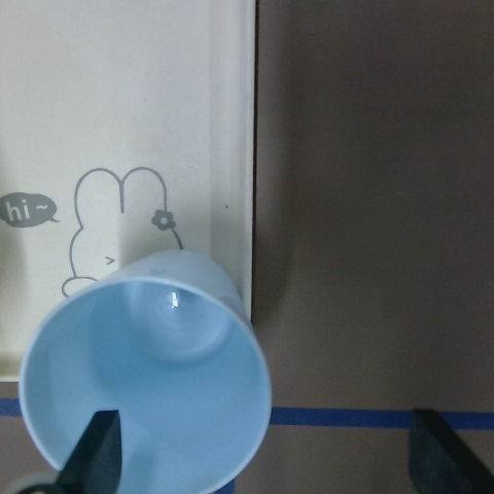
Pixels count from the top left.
If the gripper's fingertips are the origin and the axes are the camera's (x right, y down, z forward), what are the cup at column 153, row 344's coordinates in cm? -> -5.0, -1.2, 6.6
